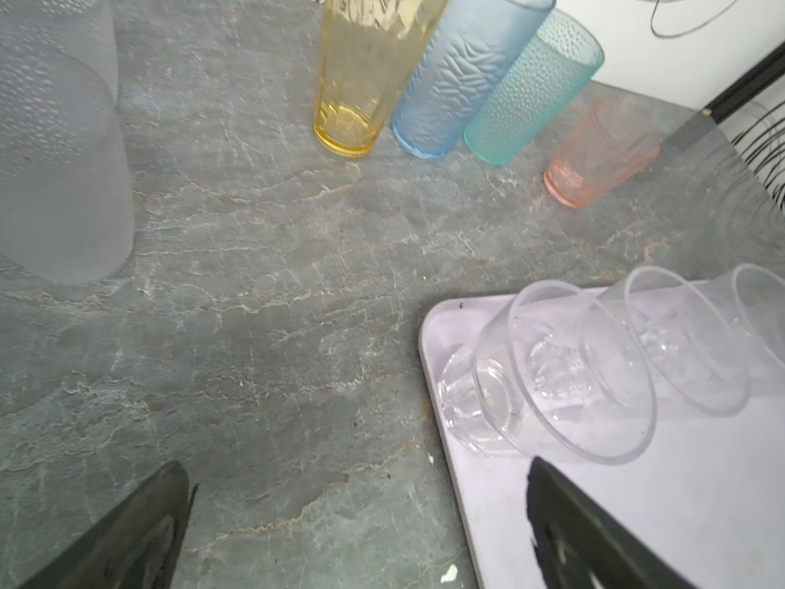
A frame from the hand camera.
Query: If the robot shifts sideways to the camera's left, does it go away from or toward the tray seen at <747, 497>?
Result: away from
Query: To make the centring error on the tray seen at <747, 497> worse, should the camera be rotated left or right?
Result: left
